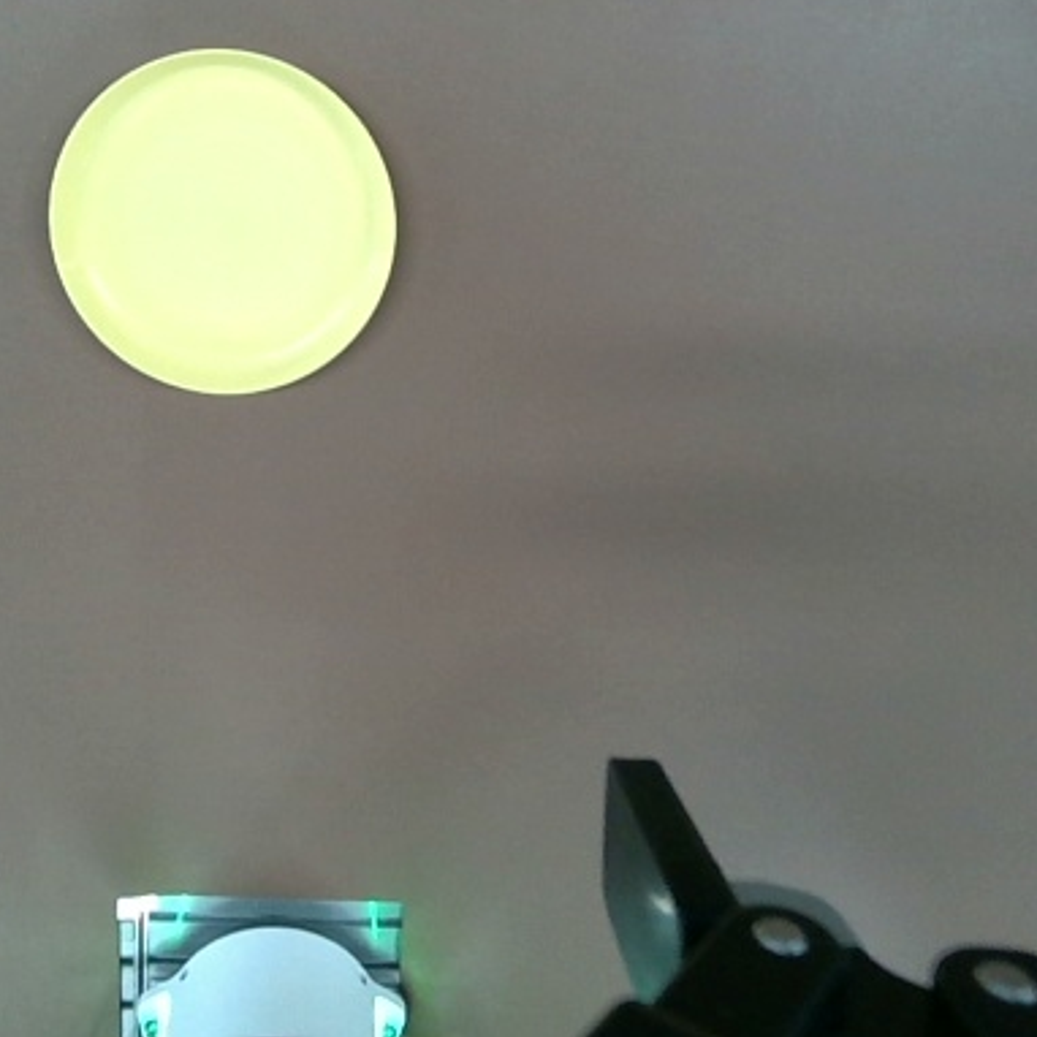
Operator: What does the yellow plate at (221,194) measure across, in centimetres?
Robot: Maybe 18.5 cm.
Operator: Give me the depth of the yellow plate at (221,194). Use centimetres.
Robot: Approximately 57.1 cm.
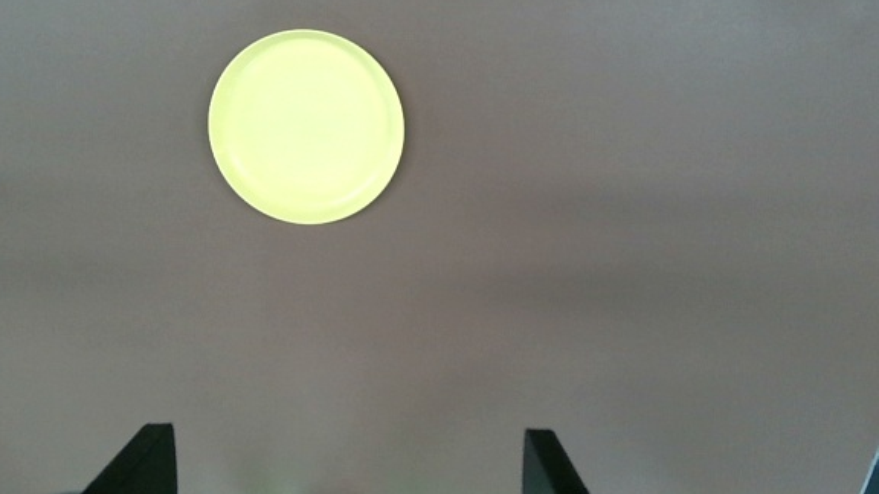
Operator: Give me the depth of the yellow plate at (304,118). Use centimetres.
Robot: Approximately 57.0 cm.
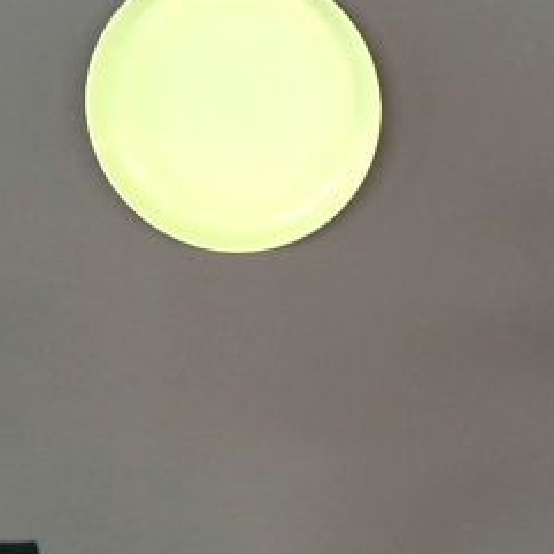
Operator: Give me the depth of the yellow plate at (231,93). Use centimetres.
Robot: Approximately 57.0 cm.
